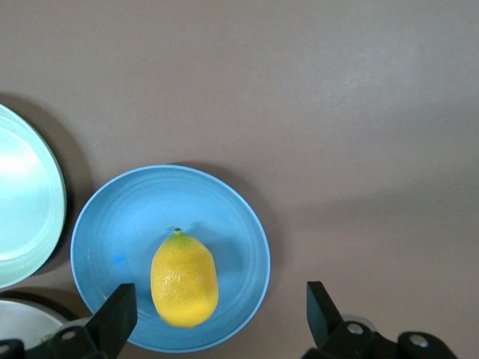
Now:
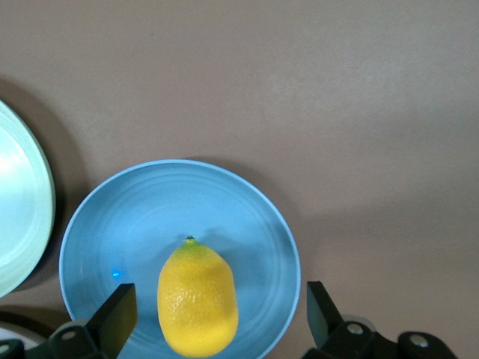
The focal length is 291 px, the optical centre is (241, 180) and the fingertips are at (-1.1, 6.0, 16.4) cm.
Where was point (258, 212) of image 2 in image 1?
[236, 209]
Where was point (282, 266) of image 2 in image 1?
[257, 254]
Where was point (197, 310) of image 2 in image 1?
[182, 287]
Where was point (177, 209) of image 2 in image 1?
[168, 206]
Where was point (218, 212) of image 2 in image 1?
[202, 208]
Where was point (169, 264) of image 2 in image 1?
[160, 251]
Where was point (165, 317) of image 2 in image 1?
[156, 293]
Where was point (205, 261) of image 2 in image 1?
[189, 248]
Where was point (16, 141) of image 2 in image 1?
[33, 150]
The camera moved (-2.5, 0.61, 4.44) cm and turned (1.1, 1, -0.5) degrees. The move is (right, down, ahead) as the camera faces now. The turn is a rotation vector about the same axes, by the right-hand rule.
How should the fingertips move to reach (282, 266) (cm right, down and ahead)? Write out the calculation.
Match in image 1: (257, 254)
Lens distortion: small
Without the rotation = (257, 254) rotated by (-1.1, -1, 0.5) degrees = (251, 260)
Parallax in x = 251 - 282 = -31 px
Pixels from centre = 251 - 241 = 10 px
Depth = (focal length * move right - pixels from centre * move ahead) / parallax = (291 * (-2.5) - 10 * 4.44) / (-31) = (-727.5 - 44.4) / (-31) = -771.9 / (-31) = 24.9 cm
Right of the camera = (x - centre x) * depth / focal length = (282 - 241) * 24.9 / 291 = 3.5 cm
Down from the camera = (y - centre y) * depth / focal length = (266 - 180) * 24.9 / 291 = 7.4 cm
Offset = (right, down, depth) - fingertips = (3.5, 7.4, 24.9) - (-1.1, 6.0, 16.4) = (4.6, 1.4, 8.5) cm
Between the fingers? no
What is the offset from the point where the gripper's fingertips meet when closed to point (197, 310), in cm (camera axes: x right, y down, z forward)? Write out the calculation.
Match in image 1: (182, 287)
Lens distortion: small
Without the rotation = (182, 287) rotated by (-1.1, -1, 0.5) degrees = (175, 293)
Parallax in x = 175 - 197 = -22 px
Pixels from centre = 175 - 241 = -66 px
Depth = (focal length * move right - pixels from centre * move ahead) / parallax = (291 * (-2.5) - (-66) * 4.44) / (-22) = (-727.5 - (-293.04)) / (-22) = -434.46 / (-22) = 19.7 cm
Right of the camera = (x - centre x) * depth / focal length = (197 - 241) * 19.7 / 291 = -3.0 cm
Down from the camera = (y - centre y) * depth / focal length = (310 - 180) * 19.7 / 291 = 8.8 cm
Offset = (right, down, depth) - fingertips = (-3.0, 8.8, 19.7) - (-1.1, 6.0, 16.4) = (-1.9, 2.8, 3.3) cm
Between the fingers? no
